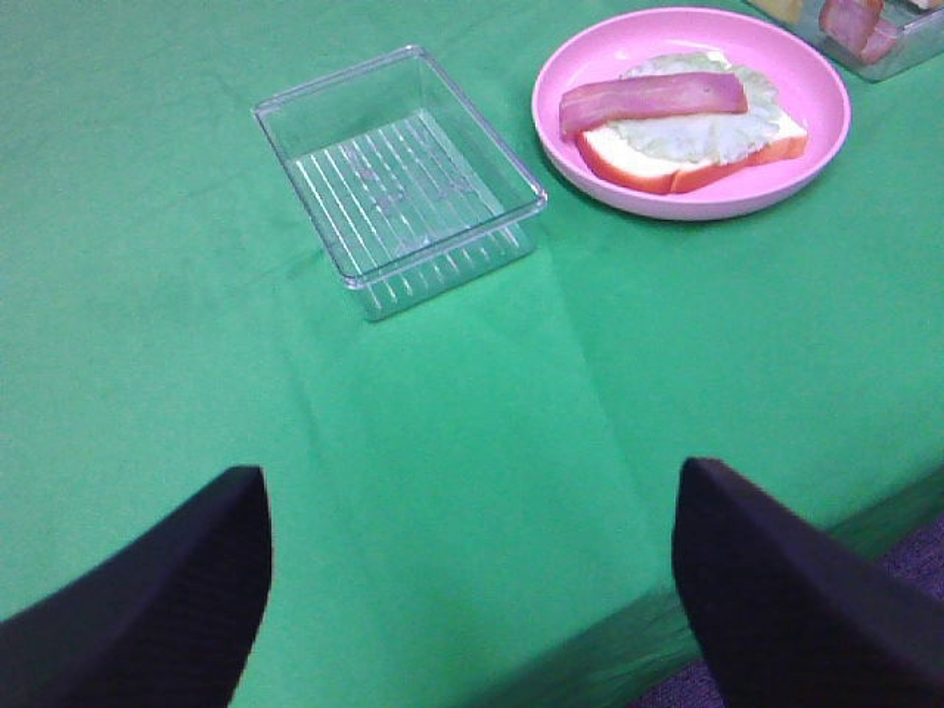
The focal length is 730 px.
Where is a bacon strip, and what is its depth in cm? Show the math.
Position in the image: (693, 92)
Endpoints: (559, 114), (742, 86)
Span in pixels = √((742 − 559)² + (114 − 86)²) = 185 px
Actual span ≈ 12.5 cm
Depth = focal length × actual span / span in pixels = 730 × 12.5 / 185 = 49.3 cm
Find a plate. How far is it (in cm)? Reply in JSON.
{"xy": [608, 47], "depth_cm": 56.4}
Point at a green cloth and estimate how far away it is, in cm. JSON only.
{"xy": [474, 453], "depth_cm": 39.3}
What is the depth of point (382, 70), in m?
0.534
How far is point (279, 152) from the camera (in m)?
0.496
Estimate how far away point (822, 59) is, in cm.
51.5
